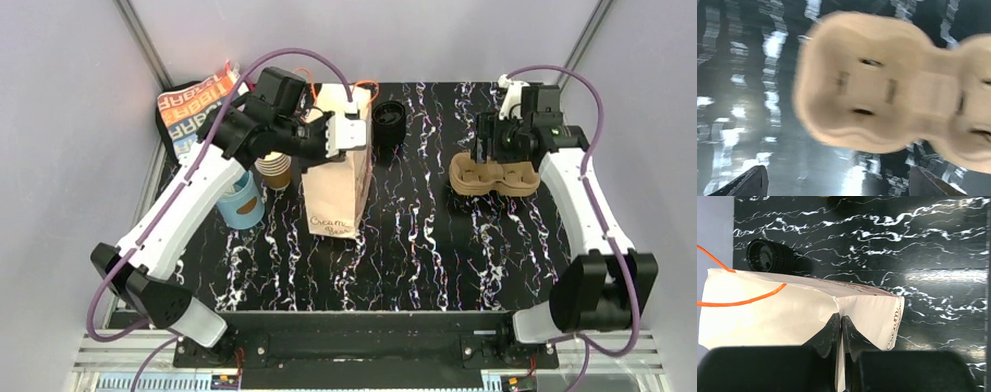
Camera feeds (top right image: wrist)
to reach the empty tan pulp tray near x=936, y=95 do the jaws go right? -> yes
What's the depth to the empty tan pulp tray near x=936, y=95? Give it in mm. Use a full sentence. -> In camera coordinates, the empty tan pulp tray near x=936, y=95 has a depth of 246 mm.
